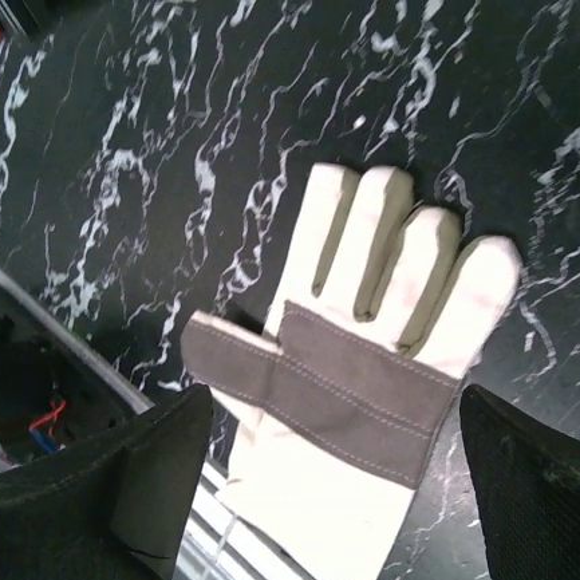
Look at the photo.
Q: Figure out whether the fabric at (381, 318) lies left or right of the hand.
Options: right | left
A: right
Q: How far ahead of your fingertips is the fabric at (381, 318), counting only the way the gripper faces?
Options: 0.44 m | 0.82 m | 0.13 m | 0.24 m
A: 0.13 m
